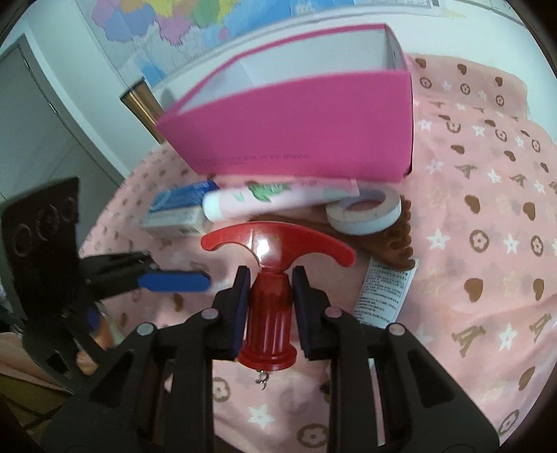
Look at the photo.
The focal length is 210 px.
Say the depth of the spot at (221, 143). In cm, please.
22.1cm

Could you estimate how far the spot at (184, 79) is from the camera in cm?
46.5cm

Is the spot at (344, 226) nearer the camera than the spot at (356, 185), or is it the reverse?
the spot at (344, 226)

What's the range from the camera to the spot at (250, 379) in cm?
11.9cm

